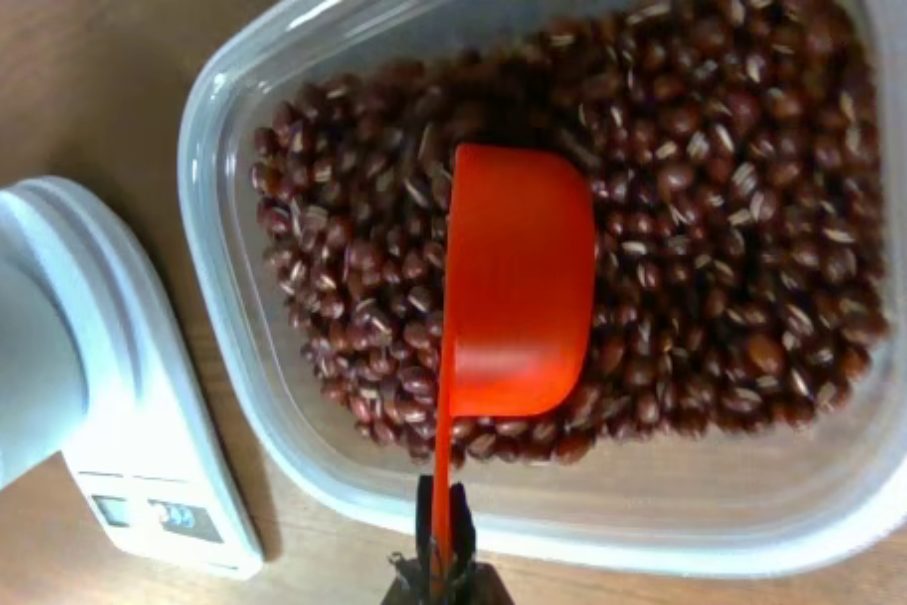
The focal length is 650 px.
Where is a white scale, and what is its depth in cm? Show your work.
Location: (142, 448)
Opposite edges: (22, 181), (207, 569)
Span in the image = sqrt((207 - 22)**2 + (569 - 181)**2) = 430 px
Real span ~ 22.1 cm
Distance from the camera = focal length * real span / span in the image = 650 * 22.1 / 430 = 33.4 cm
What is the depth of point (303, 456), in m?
0.173
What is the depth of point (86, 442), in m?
0.342
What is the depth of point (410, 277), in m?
0.148
